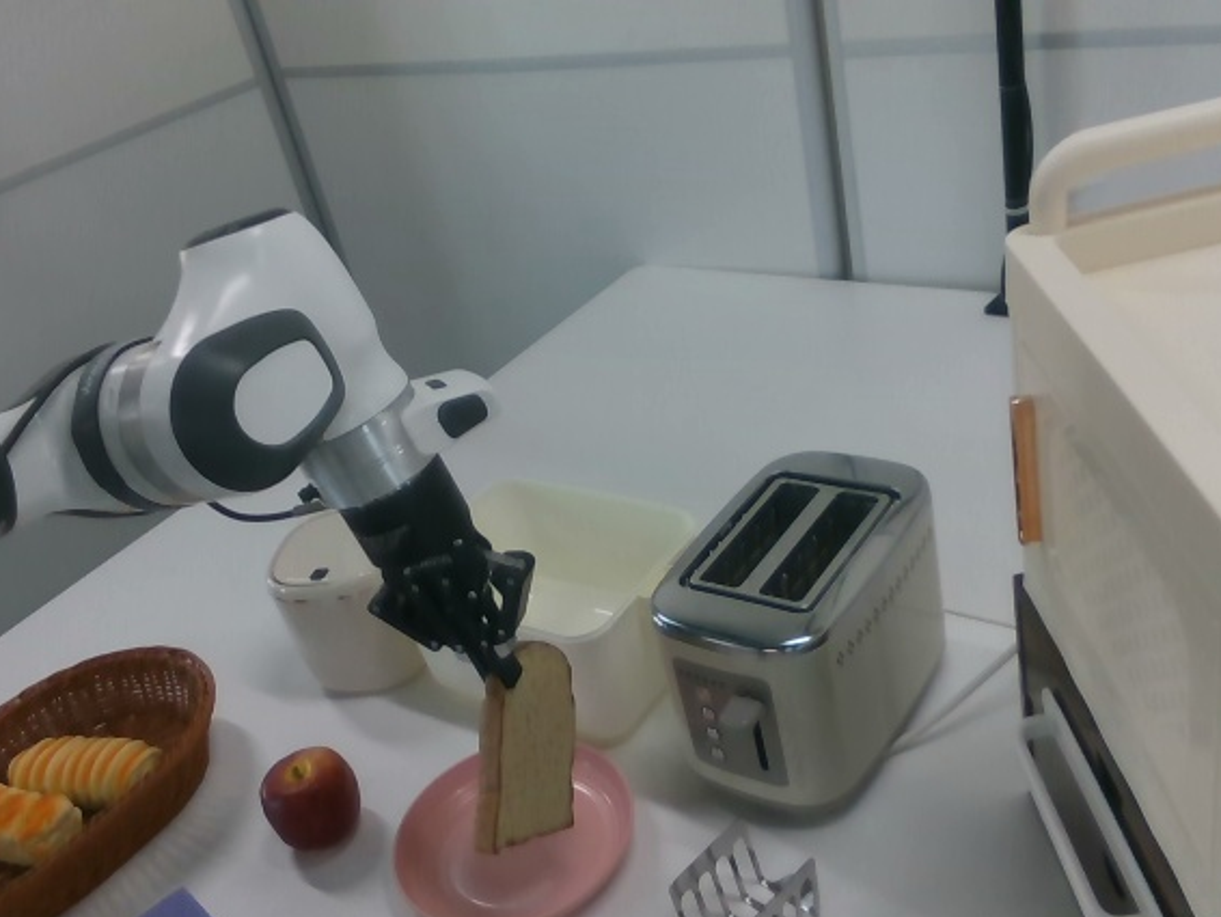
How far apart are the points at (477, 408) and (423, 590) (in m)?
0.132
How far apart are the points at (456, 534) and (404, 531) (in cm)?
3.6
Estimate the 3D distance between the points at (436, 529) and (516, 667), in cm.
13.2
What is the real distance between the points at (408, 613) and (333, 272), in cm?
25.2
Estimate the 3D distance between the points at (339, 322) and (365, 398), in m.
0.048
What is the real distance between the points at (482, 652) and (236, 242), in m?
0.330
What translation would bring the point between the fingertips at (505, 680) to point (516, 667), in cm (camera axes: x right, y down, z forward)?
0.9, -1.1, -1.6
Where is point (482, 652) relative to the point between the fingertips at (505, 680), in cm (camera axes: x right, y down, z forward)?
-1.6, -2.1, -1.3
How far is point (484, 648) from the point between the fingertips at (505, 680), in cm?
4.1
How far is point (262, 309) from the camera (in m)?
0.734
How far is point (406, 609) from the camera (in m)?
0.910
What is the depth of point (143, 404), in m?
0.703
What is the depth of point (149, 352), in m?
0.722
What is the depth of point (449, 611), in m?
0.898
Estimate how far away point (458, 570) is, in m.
0.863
